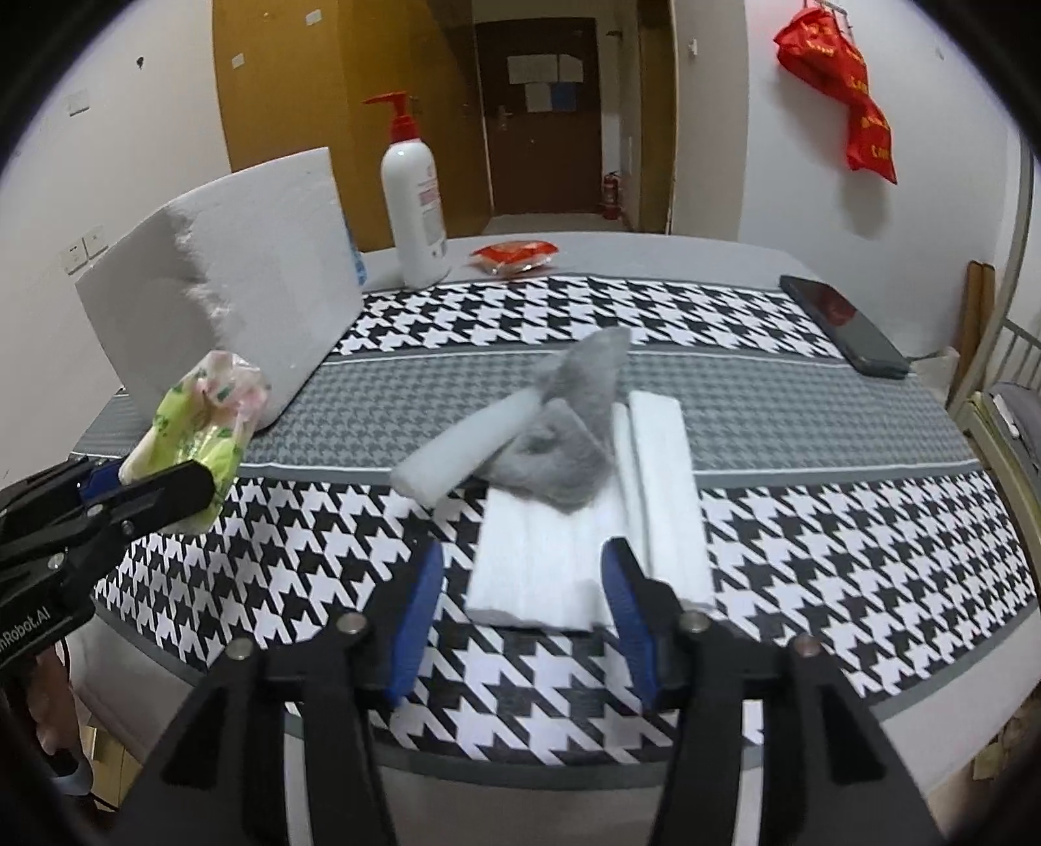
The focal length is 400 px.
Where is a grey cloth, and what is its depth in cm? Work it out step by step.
Pixel: (558, 462)
Edges: (531, 495), (628, 330)
Apparent size = sqrt((628 - 531)^2 + (495 - 330)^2) = 191 px
True size ≈ 8.3 cm
Distance from the camera = focal length * true size / apparent size = 400 * 8.3 / 191 = 17.4 cm
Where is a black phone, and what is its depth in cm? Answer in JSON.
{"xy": [844, 327], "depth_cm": 25.5}
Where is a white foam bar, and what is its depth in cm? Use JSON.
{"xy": [677, 550], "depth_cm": 14.1}
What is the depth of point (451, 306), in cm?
32.3
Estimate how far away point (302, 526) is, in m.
0.173
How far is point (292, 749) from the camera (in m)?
0.098
